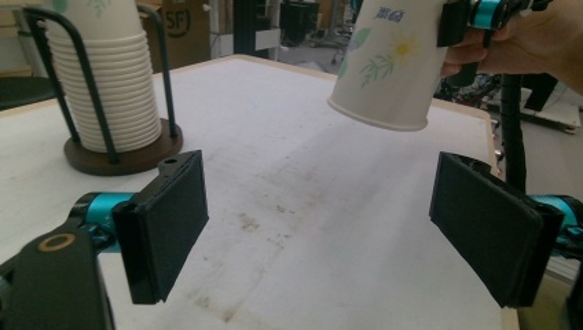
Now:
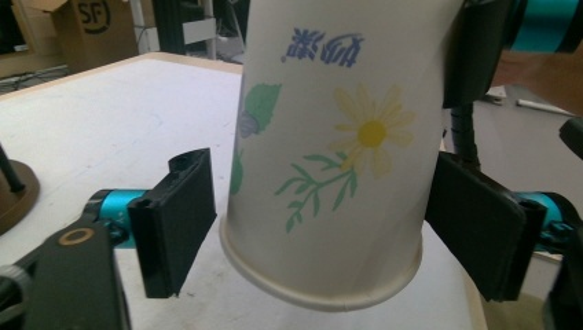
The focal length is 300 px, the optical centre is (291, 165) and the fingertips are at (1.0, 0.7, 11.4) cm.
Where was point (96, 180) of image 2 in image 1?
[218, 139]
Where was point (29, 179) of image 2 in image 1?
[179, 131]
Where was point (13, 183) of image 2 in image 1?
[172, 130]
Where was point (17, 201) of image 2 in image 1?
[174, 143]
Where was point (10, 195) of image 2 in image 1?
[168, 140]
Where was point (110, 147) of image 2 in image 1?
[222, 119]
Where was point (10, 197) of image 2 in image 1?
[168, 141]
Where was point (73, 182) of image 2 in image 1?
[202, 138]
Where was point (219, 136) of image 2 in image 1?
[301, 119]
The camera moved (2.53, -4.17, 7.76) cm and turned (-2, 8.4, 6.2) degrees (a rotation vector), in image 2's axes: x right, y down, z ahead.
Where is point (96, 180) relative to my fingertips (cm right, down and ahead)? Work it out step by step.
Match in image 1: (218, 139)
Lens distortion: small
Corrected for the turn = (218, 139) rotated by (2, -8.4, -6.2) degrees = (166, 138)
Shift in x = 166 − 96 = 70 px
Pixels from centre = 166 − 291 = -125 px
Depth = (focal length × move right − pixels from centre × move ahead) ÷ shift = (300 × 2.53 − (-125) × 7.76) ÷ 70 = (759 − (-970)) ÷ 70 = 1729 ÷ 70 = 24.7 cm
Right of the camera ≈ -16.2 cm
Down from the camera ≈ 1.3 cm
Offset = (right, down, depth) − fingertips = (-16.2, 1.3, 24.7) − (1.0, 0.7, 11.4) = (-17.2, 0.6, 13.3) cm
Would the fingertips close on that exact spot? no
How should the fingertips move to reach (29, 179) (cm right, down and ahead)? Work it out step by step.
Match in image 1: (179, 131)
Lens distortion: small
Corrected for the turn = (179, 131) rotated by (2, -8.4, -6.2) degrees = (121, 133)
Shift in x = 121 − 29 = 92 px
Pixels from centre = 121 − 291 = -170 px
Depth = (focal length × move right − pixels from centre × move ahead) ÷ shift = (300 × 2.53 − (-170) × 7.76) ÷ 92 = (759 − (-1319.2)) ÷ 92 = 2078.2 ÷ 92 = 22.6 cm
Right of the camera ≈ -20.0 cm
Down from the camera ≈ 1.1 cm
Offset = (right, down, depth) − fingertips = (-20.0, 1.1, 22.6) − (1.0, 0.7, 11.4) = (-21.0, 0.4, 11.2) cm
Would the fingertips close on that exact spot? no
